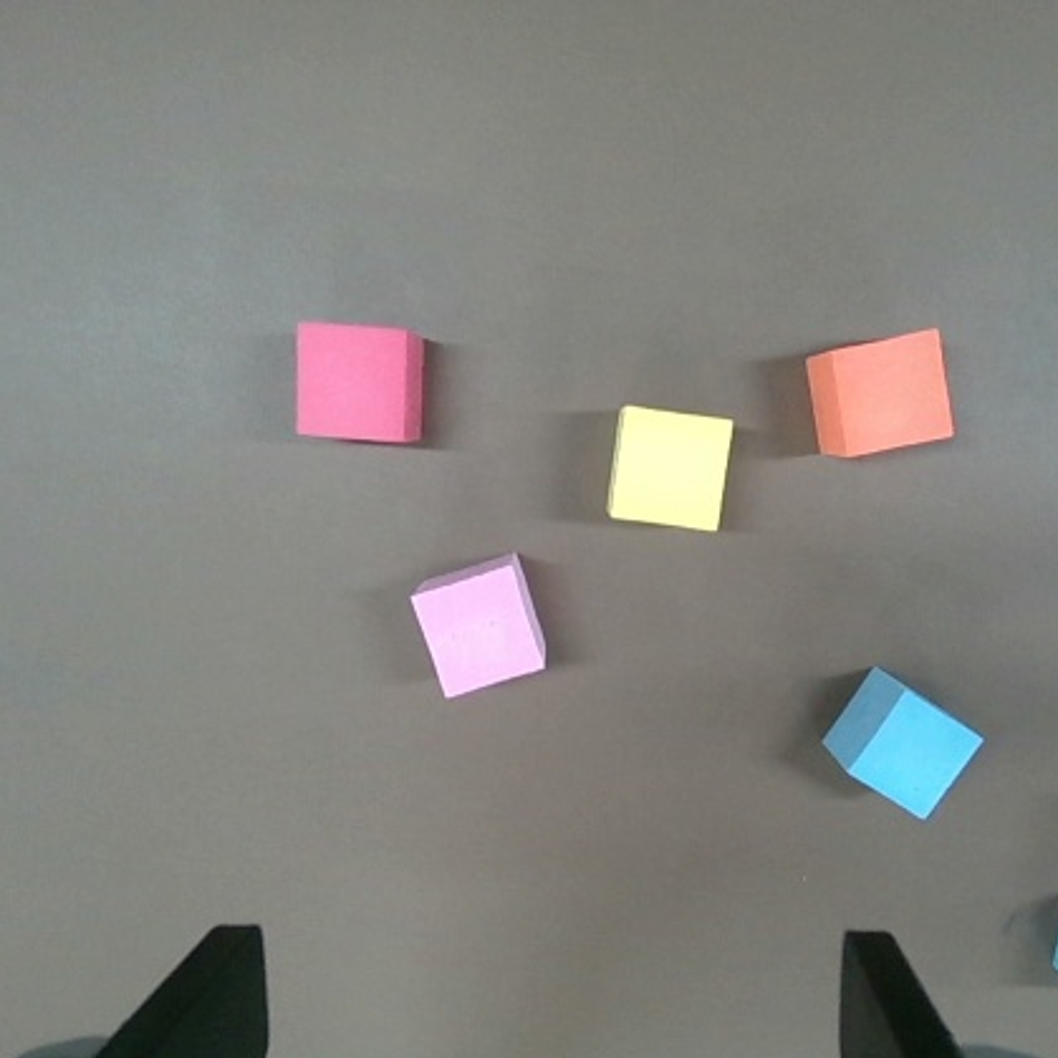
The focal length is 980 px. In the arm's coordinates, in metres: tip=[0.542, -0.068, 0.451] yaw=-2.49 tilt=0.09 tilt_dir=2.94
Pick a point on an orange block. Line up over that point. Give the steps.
Orange block: pixel (877, 392)
Where the gripper would land: (556, 605)
Error right in the picture ≈ 0.181 m
Error up in the picture ≈ 0.124 m
Picture right, in the arm's axes = (cos(yaw), sin(yaw)) = (cos(-2.49), sin(-2.49)) = (-0.795, -0.606)
Picture up, in the arm's axes = (-sin(yaw), cos(yaw)) = (0.606, -0.795)
Move = error right × picture right + error up × picture up = 0.181 × (-0.795, -0.606) + 0.124 × (0.606, -0.795) = (-0.069, -0.208) m
Target = tip + move = (0.542, -0.068) + (-0.069, -0.208) = (0.473, -0.276) m
Distance to move = √((-0.069)² + (-0.208)²) = 0.219 m
Already lined up (within 0.02 m)? 0.219 ≥ 0.02, so no
